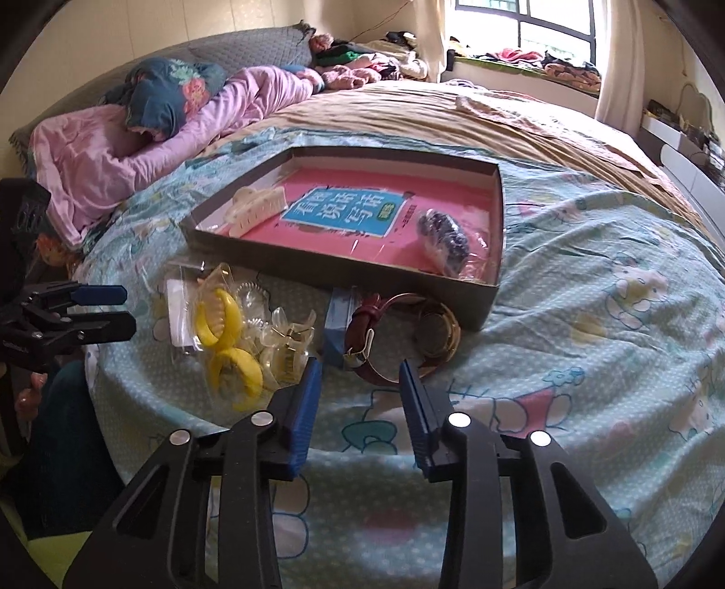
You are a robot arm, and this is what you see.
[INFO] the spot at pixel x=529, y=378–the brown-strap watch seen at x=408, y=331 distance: 8.4 cm.
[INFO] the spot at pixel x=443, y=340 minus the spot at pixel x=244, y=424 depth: 9.6 cm.
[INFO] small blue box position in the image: x=338, y=326
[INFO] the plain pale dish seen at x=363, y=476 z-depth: Can't see any plain pale dish.
